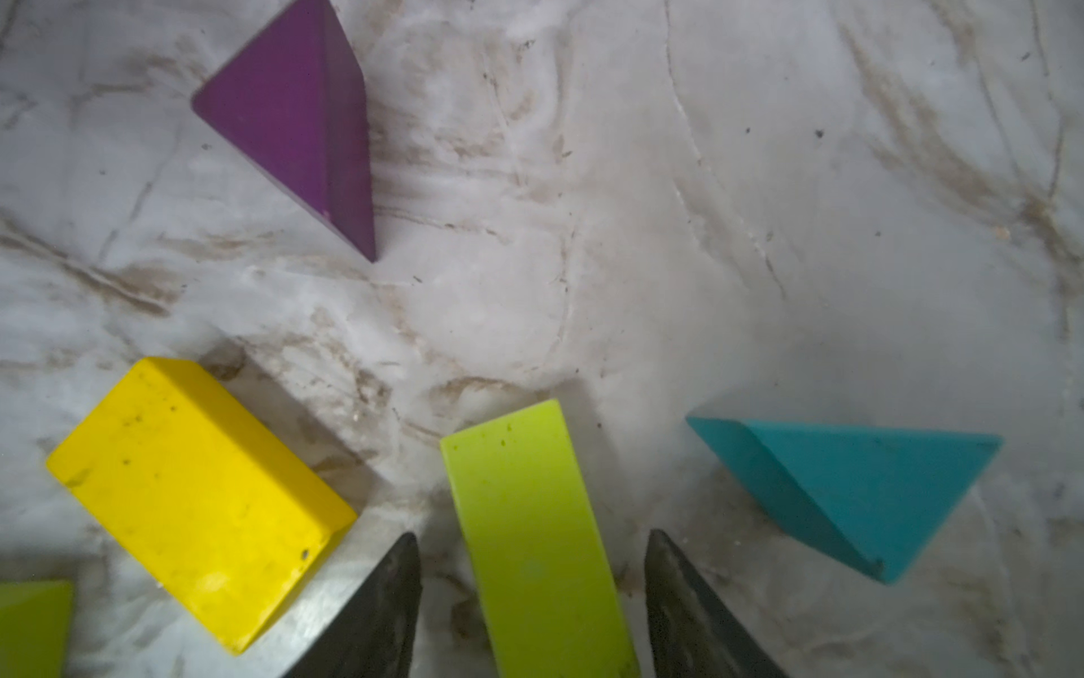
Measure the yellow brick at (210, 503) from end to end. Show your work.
Real span ≈ 6.0 cm
Opposite edges: (101, 401), (300, 588)
Span in pixels = √((300 - 101)² + (588 - 401)²) = 273 px
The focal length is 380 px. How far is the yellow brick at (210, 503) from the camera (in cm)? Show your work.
Depth = focal length × real span / span in pixels = 380 × 6.0 / 273 = 8.4 cm
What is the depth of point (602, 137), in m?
0.12
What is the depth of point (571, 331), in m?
0.11
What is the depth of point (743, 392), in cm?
10.8
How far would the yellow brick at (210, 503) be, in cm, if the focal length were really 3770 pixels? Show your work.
Depth = focal length × real span / span in pixels = 3770 × 6.0 / 273 = 82.9 cm
